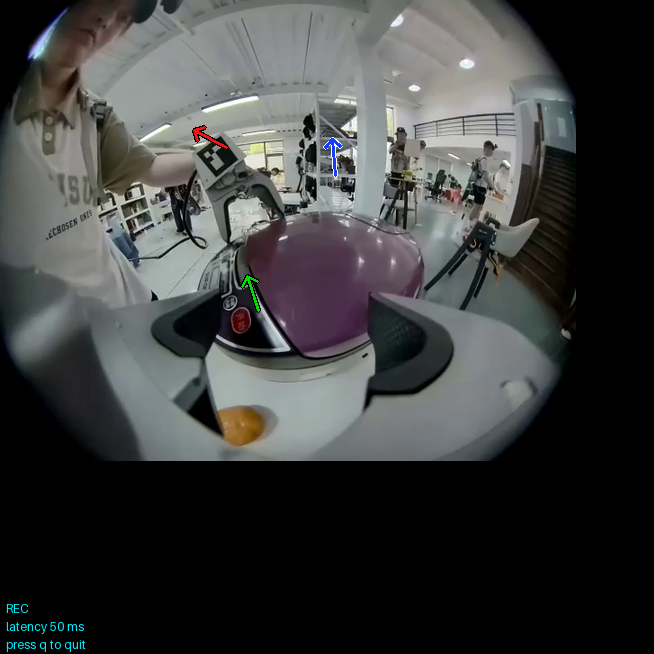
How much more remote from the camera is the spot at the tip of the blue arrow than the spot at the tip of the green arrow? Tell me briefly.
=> 47.2 inches more distance.
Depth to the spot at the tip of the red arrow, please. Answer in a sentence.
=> I'd say 136.0 inches.
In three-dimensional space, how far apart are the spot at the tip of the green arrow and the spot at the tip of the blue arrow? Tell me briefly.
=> Somewhere around 65.5 inches.
